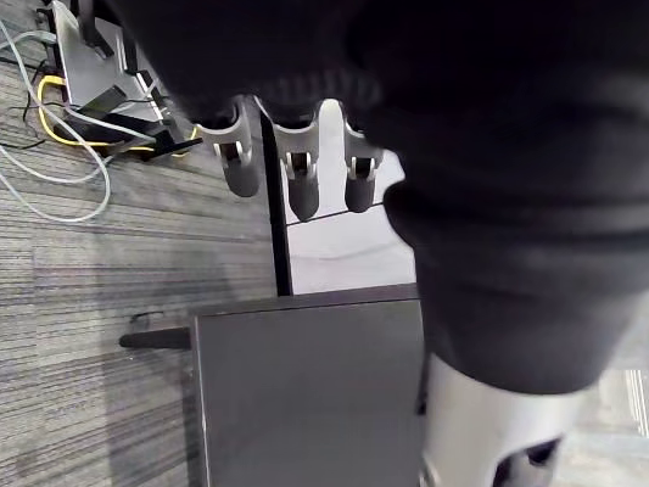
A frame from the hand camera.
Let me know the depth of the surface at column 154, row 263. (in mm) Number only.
738
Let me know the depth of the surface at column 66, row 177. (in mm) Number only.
632
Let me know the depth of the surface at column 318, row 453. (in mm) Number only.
394
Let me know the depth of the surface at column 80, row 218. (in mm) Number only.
642
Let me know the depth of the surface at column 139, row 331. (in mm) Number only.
693
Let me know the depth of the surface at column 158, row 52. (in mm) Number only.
71
